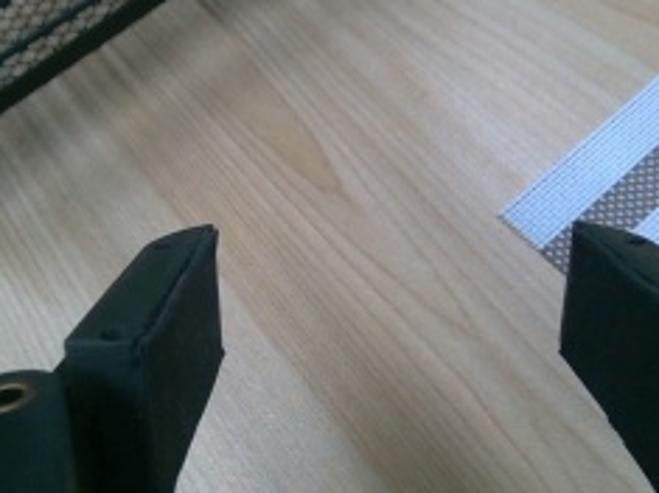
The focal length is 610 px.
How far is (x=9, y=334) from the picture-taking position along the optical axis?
16.4 cm

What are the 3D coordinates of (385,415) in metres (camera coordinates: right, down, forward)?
(0.013, 0.039, 0.141)

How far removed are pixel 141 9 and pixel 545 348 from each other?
0.448 feet

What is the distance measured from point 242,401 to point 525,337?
0.225 feet

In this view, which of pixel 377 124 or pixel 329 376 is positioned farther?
pixel 377 124

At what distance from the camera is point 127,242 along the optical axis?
0.170 m

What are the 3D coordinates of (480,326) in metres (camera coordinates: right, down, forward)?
(0.036, 0.019, 0.145)

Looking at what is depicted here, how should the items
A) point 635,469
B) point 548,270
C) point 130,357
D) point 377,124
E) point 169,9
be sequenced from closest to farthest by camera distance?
1. point 130,357
2. point 635,469
3. point 548,270
4. point 377,124
5. point 169,9

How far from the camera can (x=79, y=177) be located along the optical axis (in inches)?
7.12

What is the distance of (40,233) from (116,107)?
0.148 feet

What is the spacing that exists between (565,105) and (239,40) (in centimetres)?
10.1

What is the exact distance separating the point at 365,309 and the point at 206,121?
0.077 meters

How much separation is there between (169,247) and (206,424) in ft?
0.225

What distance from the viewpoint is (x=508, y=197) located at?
0.157 metres

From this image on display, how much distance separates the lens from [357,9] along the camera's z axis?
0.191m

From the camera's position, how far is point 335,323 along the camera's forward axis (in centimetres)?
15.1

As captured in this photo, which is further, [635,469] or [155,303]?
[635,469]

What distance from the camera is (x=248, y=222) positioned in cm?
16.6

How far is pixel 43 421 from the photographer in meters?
0.062

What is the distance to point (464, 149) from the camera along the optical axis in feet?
0.541

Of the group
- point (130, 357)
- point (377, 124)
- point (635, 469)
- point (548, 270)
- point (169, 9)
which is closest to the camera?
point (130, 357)

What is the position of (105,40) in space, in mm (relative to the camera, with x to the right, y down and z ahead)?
(-61, -56, 164)

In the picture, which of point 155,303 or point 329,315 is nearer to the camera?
point 155,303
